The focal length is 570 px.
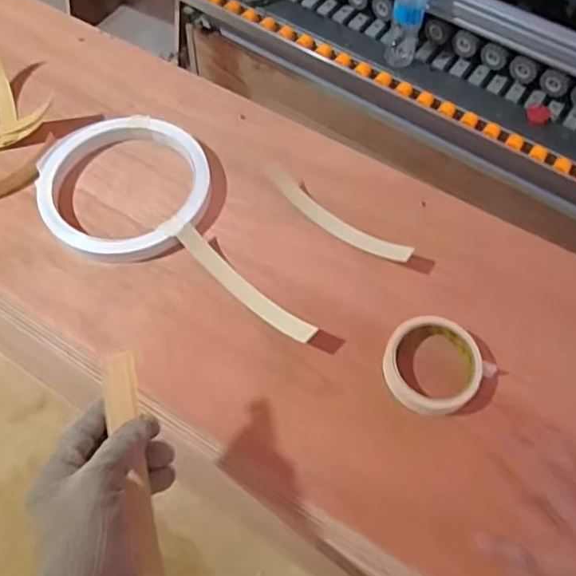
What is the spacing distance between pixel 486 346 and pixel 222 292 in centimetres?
28.8

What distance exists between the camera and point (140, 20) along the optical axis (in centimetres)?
209.3

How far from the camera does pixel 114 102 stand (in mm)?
763

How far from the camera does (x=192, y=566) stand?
4.475 ft

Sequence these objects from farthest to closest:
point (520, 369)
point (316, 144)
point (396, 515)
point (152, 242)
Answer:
1. point (316, 144)
2. point (152, 242)
3. point (520, 369)
4. point (396, 515)

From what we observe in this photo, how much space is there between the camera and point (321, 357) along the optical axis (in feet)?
1.96

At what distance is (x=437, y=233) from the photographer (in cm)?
67.3

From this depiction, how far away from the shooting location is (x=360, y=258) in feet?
2.14

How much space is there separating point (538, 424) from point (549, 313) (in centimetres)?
11.5

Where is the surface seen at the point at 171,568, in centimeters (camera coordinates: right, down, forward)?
(-25.7, 62.1, 135.8)

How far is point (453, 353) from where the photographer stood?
0.60 meters

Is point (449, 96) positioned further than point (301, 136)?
Yes

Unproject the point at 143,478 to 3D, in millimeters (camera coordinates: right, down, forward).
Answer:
(-108, 141, 449)

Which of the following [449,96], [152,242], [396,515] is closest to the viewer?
[396,515]

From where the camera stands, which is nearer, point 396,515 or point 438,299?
point 396,515

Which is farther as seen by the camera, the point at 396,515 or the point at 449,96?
the point at 449,96

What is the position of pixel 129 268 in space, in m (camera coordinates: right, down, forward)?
(-0.177, -0.024, 0.651)

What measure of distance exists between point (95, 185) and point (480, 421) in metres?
0.51

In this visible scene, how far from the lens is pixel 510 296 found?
2.032 feet

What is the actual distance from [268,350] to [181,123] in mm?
339

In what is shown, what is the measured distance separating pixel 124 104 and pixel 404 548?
2.039ft

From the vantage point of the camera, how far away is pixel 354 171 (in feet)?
2.33

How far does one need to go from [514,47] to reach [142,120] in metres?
0.70
